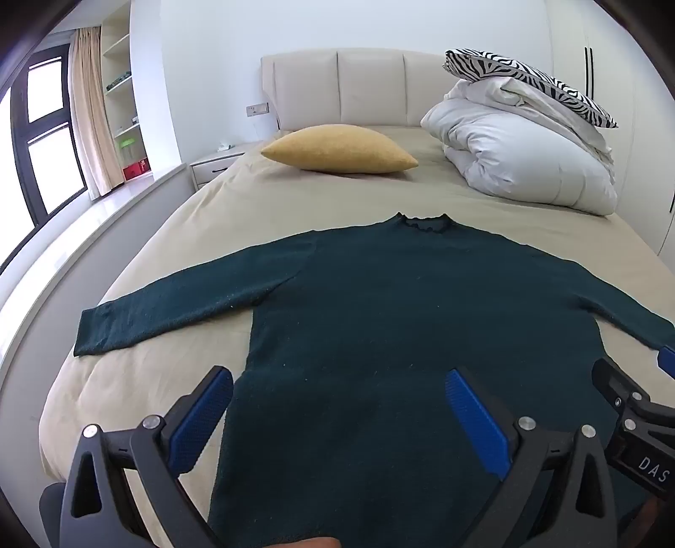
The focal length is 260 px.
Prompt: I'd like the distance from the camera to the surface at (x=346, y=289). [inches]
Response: 11.8 inches

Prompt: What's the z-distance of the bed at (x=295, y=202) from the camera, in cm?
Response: 51.4 centimeters

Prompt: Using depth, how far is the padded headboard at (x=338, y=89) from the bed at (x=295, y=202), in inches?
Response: 54.7 inches

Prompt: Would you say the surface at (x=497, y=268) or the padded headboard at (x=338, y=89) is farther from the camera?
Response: the padded headboard at (x=338, y=89)

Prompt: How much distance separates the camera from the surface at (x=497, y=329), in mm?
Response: 248 millimeters

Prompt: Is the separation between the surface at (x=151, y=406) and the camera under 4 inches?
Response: no

